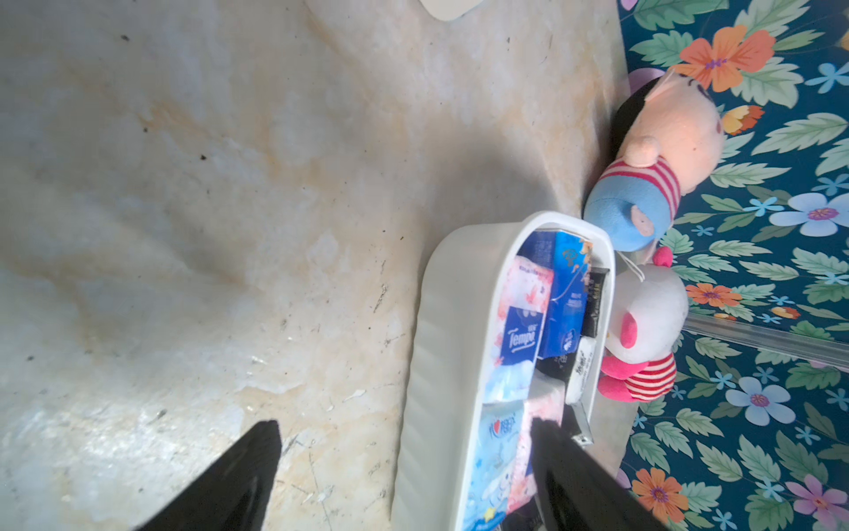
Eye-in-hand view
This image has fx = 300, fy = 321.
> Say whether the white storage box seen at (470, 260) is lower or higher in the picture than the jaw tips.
higher
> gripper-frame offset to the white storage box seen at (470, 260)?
right 2.9 cm, then up 2.4 cm, then forward 7.1 cm
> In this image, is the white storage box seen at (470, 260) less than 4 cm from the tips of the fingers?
no
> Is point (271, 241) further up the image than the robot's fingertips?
yes
